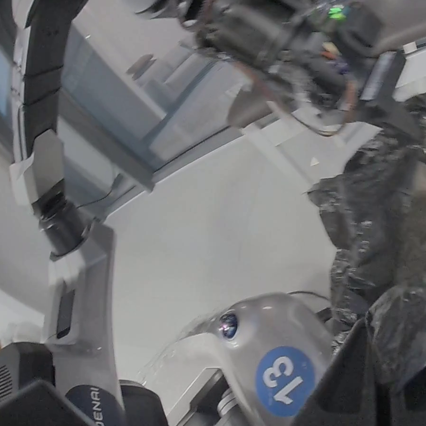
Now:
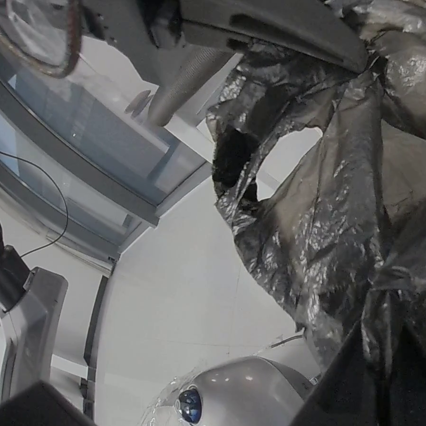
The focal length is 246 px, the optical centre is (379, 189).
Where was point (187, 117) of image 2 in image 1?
[255, 124]
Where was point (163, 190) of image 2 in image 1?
[160, 156]
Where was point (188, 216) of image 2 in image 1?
[185, 184]
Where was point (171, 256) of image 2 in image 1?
[168, 222]
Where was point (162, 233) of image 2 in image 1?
[159, 197]
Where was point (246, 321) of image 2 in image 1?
[246, 281]
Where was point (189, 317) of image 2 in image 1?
[188, 277]
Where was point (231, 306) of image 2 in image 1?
[232, 268]
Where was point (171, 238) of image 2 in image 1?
[168, 204]
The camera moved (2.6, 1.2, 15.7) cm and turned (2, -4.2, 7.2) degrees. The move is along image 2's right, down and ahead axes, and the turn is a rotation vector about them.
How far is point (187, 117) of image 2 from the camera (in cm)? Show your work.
Same point in image 1: (255, 124)
Lens distortion: too large to triangulate
Depth by eye: about 21.6 cm
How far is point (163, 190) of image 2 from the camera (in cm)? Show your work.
Same point in image 1: (160, 156)
Lens distortion: too large to triangulate
Depth by eye: about 139.2 cm
